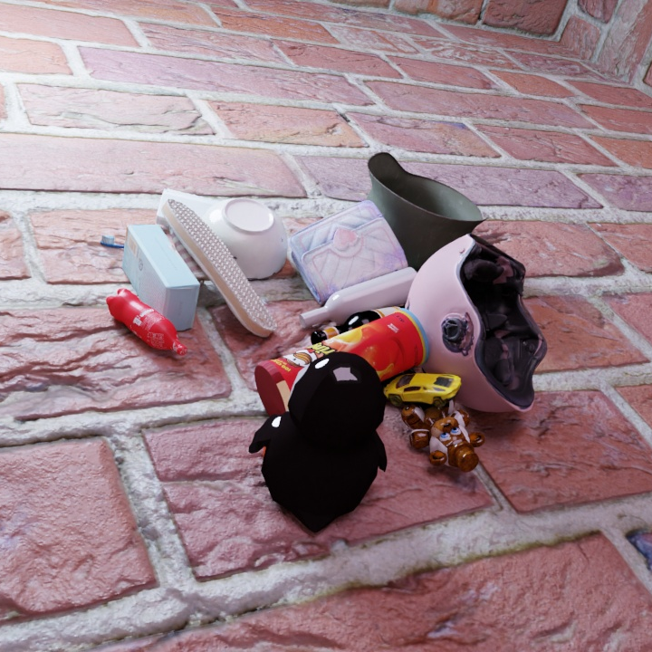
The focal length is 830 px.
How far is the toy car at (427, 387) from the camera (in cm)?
107.2
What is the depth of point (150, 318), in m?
1.086
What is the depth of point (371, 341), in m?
1.017
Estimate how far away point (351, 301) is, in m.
1.241
